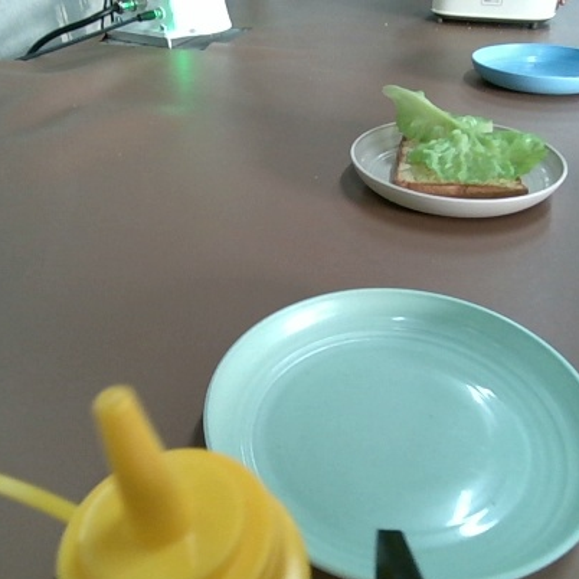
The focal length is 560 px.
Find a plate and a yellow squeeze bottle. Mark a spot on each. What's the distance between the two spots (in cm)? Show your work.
Plate: pixel (409, 411), depth ≈ 30.7 cm
Yellow squeeze bottle: pixel (182, 565), depth ≈ 10.2 cm
Gap in the image plane ≈ 8.6 cm
Depth gap = 30.7 − 10.2 = 20.5 cm
Total distance = √(gap in the image plane² + depth gap²) = √(8.6² + 20.5²) = 22.2 cm
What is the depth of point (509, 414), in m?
0.30
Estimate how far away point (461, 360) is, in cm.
33.2
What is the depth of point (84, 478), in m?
0.28
